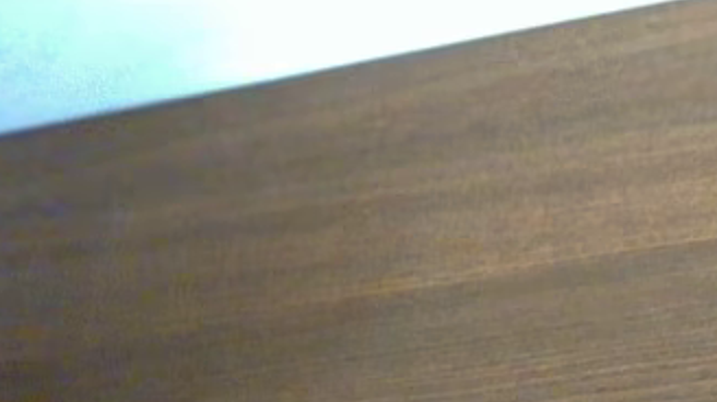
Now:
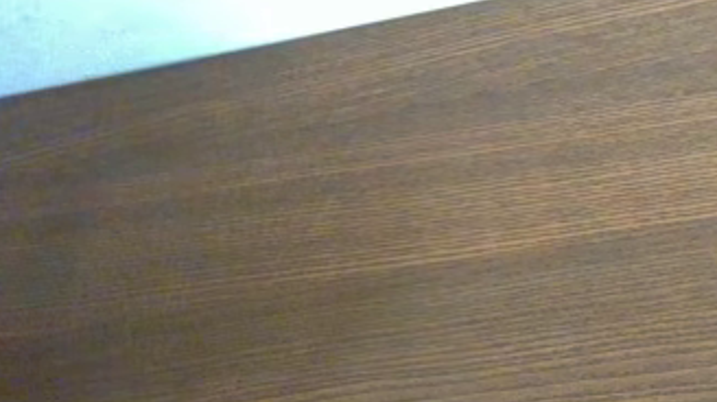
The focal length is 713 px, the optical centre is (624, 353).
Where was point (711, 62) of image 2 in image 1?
[694, 95]
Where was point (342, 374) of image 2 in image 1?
[344, 392]
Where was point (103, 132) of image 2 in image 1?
[115, 162]
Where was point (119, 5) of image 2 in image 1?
[133, 44]
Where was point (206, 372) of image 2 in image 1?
[213, 391]
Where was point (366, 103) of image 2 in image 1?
[367, 135]
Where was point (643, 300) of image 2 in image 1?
[631, 319]
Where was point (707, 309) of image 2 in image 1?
[691, 327]
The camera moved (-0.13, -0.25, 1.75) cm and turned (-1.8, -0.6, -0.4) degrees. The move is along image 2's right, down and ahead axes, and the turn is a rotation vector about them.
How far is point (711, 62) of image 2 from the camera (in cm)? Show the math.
Same point in image 1: (694, 95)
Lens distortion: small
Corrected for the turn = (694, 95) rotated by (1.8, 0.6, 0.4) degrees = (704, 70)
Disparity in y = 70 - 62 = 8 px, too small to triangulate
Depth ≈ 34.9 cm
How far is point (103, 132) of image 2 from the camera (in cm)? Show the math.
Same point in image 1: (115, 162)
Lens distortion: too large to triangulate
Depth ≈ 38.7 cm
